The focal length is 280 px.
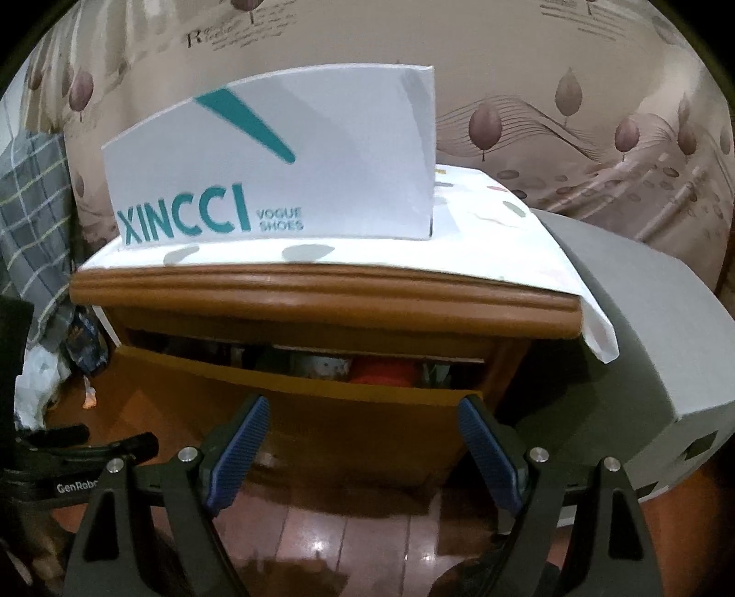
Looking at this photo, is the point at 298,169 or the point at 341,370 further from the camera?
the point at 341,370

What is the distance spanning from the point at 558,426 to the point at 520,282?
223mm

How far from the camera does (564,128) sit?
302 millimetres

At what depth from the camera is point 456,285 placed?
0.456ft

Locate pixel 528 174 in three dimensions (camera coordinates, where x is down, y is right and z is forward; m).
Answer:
(-0.260, 0.303, 0.401)

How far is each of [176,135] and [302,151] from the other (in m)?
0.10

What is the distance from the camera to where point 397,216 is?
0.17 m

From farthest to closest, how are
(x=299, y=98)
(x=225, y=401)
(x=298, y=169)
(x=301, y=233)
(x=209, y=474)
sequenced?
(x=225, y=401)
(x=301, y=233)
(x=298, y=169)
(x=299, y=98)
(x=209, y=474)

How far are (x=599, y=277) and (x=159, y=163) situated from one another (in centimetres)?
41.1

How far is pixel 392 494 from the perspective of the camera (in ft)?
1.50

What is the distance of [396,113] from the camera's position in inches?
5.01

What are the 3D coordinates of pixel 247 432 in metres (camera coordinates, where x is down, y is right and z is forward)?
(0.041, -0.040, 0.088)

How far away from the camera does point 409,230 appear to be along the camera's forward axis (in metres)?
0.17

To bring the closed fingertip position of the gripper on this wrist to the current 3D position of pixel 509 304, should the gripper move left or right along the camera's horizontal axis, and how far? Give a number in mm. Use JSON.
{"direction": "right", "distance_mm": 78}

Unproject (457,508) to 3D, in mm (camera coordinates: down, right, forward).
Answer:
(362, 180, 423)

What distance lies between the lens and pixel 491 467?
0.252 feet

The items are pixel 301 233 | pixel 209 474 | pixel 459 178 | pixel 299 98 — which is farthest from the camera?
pixel 459 178

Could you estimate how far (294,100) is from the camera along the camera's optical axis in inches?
4.87

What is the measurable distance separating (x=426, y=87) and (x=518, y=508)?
19.0 cm

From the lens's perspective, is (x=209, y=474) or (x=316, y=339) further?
(x=316, y=339)

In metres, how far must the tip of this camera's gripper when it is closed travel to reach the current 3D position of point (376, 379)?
0.11

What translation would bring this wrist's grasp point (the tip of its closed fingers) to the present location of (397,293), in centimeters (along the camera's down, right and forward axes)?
(-4.9, 1.7, 1.4)

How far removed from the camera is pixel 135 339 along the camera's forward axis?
267 millimetres

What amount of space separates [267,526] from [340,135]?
0.59 m

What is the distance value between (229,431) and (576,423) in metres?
0.30

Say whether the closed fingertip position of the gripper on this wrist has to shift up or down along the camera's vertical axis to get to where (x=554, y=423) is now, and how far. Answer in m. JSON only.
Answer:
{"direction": "down", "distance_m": 0.085}

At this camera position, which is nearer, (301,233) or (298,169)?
(298,169)
